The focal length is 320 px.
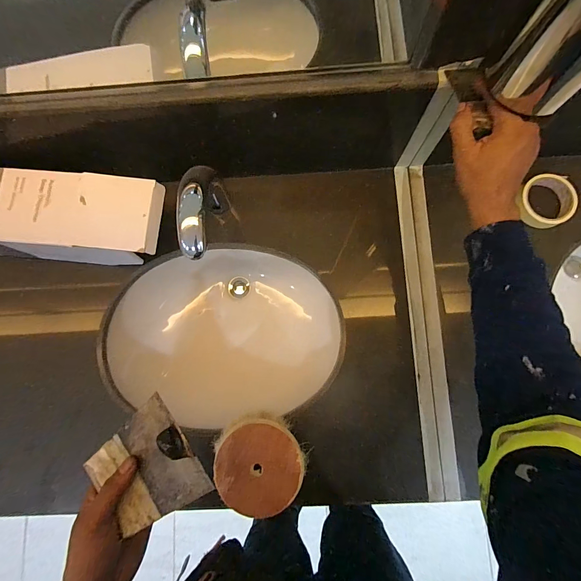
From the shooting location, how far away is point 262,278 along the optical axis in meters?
0.80

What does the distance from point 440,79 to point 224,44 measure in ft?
2.13

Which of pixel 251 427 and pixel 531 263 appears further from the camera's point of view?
pixel 251 427

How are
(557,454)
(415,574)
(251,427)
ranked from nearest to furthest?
(557,454)
(251,427)
(415,574)

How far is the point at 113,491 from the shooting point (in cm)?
30.7

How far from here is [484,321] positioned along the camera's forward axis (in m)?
0.38

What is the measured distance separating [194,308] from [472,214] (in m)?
0.59

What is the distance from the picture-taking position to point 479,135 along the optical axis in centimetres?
38.4

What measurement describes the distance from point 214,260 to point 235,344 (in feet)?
0.70

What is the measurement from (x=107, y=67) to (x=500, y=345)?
73.1 cm

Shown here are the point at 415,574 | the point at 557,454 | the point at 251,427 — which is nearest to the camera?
the point at 557,454

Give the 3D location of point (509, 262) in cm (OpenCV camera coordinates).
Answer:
(25.2, -3.3, 36.8)

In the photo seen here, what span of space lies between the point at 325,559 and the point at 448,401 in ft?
1.69

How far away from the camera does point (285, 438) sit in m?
0.49

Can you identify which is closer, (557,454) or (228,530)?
(557,454)

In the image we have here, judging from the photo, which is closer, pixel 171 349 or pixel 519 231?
pixel 519 231

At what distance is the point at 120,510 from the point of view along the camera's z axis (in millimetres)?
311

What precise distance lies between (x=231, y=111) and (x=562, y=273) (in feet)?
2.77

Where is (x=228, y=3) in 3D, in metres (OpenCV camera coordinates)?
(-0.152, -0.702, 0.781)

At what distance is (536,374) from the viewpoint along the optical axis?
0.33 m

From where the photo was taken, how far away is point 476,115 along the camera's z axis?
14.95 inches

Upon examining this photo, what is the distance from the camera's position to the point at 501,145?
0.36m

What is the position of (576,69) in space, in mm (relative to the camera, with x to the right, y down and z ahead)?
(267, -206, 298)
